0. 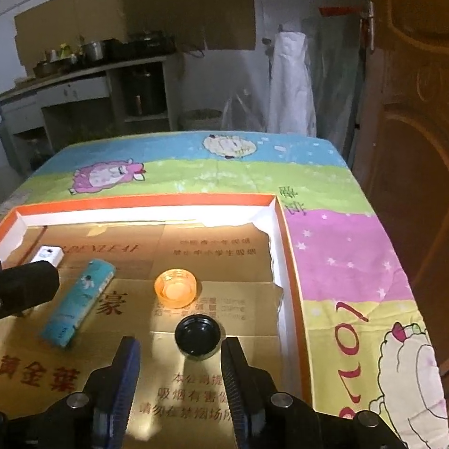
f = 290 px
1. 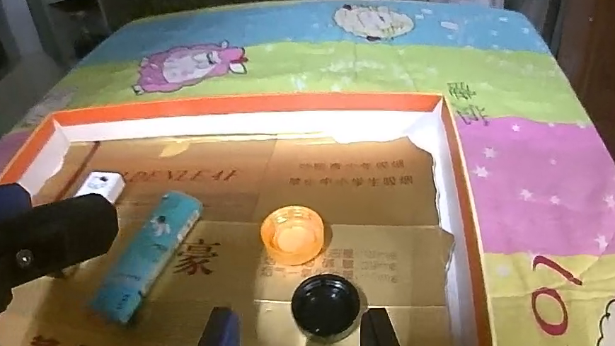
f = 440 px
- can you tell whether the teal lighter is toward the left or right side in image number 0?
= left
